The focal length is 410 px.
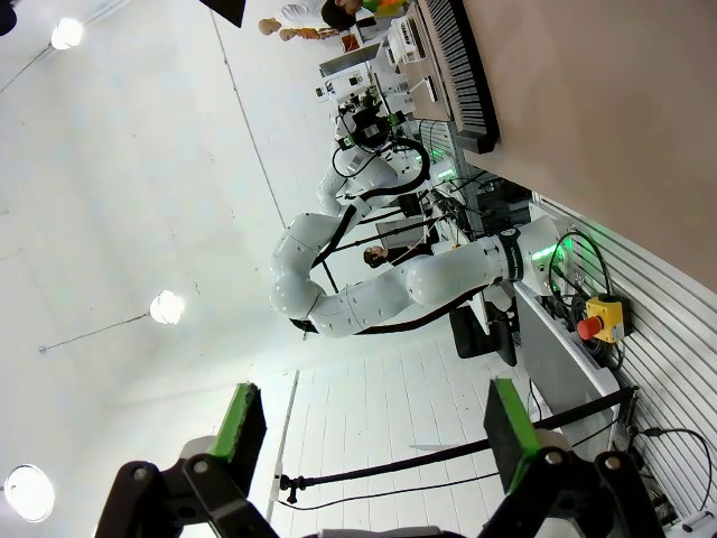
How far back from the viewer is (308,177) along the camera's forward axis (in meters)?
5.217

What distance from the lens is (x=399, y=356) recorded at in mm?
4034

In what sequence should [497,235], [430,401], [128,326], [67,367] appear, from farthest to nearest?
[128,326] > [67,367] > [430,401] > [497,235]

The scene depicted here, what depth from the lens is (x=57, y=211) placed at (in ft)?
14.737

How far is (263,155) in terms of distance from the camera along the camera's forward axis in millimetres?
5058

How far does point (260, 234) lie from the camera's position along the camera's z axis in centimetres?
544.5

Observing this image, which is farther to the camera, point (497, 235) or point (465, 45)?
point (497, 235)

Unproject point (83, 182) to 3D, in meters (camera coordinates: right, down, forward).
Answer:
(-4.100, -1.418, 4.860)

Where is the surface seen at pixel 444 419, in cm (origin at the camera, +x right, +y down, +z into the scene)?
(67.0, 113.9, 306.5)

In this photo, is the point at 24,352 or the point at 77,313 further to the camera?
the point at 77,313

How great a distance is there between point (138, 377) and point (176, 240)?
2.063 m

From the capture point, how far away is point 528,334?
46.66 inches

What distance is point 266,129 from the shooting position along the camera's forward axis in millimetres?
4942

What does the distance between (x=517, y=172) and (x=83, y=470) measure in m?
4.989

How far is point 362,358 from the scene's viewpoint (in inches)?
164.91

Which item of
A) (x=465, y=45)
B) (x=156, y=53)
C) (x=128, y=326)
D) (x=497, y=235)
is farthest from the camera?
(x=128, y=326)

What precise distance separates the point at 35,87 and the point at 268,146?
403.7 cm

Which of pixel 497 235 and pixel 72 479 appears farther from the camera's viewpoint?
pixel 72 479

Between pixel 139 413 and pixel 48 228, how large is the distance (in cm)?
278.7

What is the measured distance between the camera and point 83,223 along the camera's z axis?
4.958 meters

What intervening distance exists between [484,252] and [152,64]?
5.488 meters

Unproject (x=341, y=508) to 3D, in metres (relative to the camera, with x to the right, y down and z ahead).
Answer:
(-0.141, 1.652, 2.573)

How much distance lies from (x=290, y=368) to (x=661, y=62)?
4.433 metres
